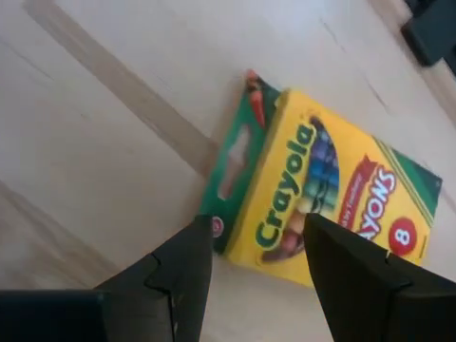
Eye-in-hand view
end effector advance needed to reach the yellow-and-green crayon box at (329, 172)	2 centimeters
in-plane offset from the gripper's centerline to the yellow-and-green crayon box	3 centimeters to the right and 1 centimeter up
